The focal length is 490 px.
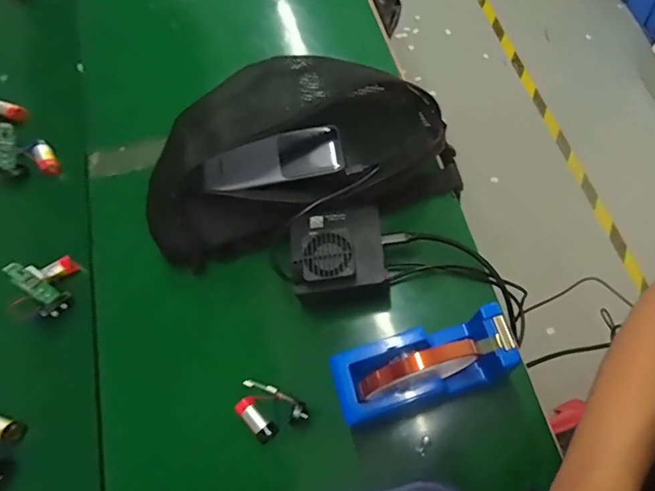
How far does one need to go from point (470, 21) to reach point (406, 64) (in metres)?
0.28

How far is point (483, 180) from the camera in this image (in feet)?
4.18

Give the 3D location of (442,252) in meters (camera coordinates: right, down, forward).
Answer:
(0.106, 0.006, 0.433)

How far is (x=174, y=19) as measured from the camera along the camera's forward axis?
3.668 ft

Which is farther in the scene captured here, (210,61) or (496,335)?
(210,61)

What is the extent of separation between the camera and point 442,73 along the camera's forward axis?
1.46 meters

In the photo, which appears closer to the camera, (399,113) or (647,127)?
(399,113)

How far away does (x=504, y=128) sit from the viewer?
4.394ft

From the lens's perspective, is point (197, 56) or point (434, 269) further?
point (197, 56)

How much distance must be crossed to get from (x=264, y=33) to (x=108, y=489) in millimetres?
1032

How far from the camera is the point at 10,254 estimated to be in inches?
21.10

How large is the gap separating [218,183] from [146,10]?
0.82m

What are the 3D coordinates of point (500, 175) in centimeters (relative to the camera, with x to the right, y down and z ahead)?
(47.5, -19.3, 126.7)

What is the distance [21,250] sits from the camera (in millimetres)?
542

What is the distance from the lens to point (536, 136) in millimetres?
1298

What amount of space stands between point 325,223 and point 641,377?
267 millimetres

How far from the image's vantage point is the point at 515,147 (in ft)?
4.24

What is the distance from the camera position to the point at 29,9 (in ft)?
2.24

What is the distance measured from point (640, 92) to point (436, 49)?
63.9 cm

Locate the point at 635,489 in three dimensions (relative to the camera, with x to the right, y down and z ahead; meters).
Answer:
(0.164, 0.130, 0.239)

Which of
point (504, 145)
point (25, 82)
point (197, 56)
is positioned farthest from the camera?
point (504, 145)

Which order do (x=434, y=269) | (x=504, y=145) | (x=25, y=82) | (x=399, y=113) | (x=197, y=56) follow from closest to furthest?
(x=434, y=269), (x=399, y=113), (x=25, y=82), (x=197, y=56), (x=504, y=145)

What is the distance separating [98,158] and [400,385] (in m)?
0.39
